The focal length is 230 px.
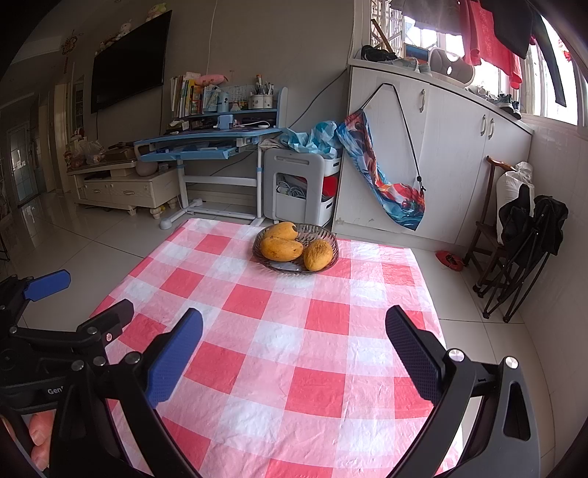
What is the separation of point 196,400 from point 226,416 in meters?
0.036

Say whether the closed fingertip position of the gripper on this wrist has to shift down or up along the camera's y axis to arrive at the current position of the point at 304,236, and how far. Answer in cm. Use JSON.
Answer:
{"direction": "up", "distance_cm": 5.6}

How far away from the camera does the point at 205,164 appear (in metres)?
1.461

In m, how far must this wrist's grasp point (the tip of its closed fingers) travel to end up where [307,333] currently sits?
0.153

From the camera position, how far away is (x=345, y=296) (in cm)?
32.1

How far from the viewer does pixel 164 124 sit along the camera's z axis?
1.375m

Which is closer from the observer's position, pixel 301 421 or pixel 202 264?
pixel 301 421

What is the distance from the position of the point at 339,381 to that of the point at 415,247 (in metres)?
1.244

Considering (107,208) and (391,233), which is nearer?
(391,233)

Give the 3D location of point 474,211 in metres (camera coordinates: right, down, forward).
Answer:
(1.064, -0.209, 1.007)

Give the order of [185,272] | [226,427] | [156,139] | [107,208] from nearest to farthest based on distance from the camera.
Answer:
[226,427], [185,272], [156,139], [107,208]

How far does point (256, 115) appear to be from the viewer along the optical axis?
46.65 inches

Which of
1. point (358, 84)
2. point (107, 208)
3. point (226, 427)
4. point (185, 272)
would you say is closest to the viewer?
point (226, 427)

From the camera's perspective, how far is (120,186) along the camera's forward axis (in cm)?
130.3

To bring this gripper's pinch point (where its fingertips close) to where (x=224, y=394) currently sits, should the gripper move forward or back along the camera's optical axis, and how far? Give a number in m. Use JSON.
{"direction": "forward", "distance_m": 0.057}

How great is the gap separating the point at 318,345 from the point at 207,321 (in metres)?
0.142

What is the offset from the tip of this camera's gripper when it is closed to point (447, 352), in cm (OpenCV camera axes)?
(5.7, 0.3, -6.5)

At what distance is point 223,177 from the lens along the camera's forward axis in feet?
4.356

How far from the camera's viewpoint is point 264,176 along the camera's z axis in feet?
4.013

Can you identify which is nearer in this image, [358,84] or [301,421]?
[301,421]

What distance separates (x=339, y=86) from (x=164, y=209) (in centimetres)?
144.3

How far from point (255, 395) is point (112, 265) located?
4.043 feet

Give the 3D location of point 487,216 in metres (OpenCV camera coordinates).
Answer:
(1.136, -0.180, 0.953)

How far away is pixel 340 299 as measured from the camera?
1.035ft

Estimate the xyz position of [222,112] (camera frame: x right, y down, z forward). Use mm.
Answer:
(-451, -846, 1196)

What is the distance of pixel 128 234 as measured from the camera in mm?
1218

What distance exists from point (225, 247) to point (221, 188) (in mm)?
1304
